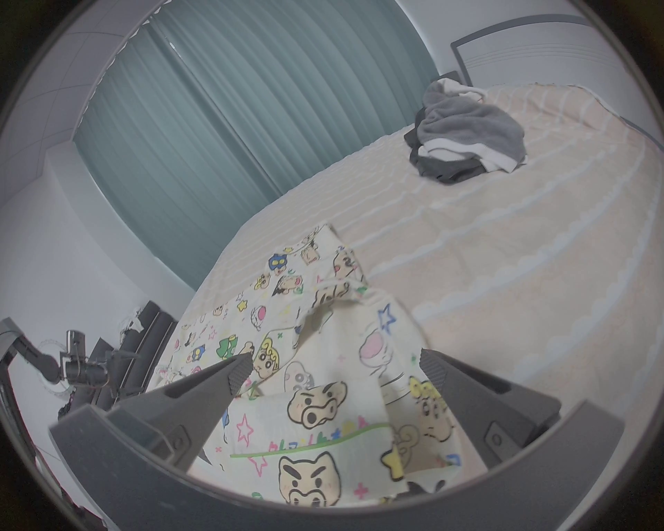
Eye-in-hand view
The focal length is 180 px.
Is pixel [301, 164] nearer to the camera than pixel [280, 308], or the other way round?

pixel [280, 308]

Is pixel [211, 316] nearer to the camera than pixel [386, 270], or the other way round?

pixel [386, 270]

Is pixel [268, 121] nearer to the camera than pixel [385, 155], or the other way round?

pixel [385, 155]

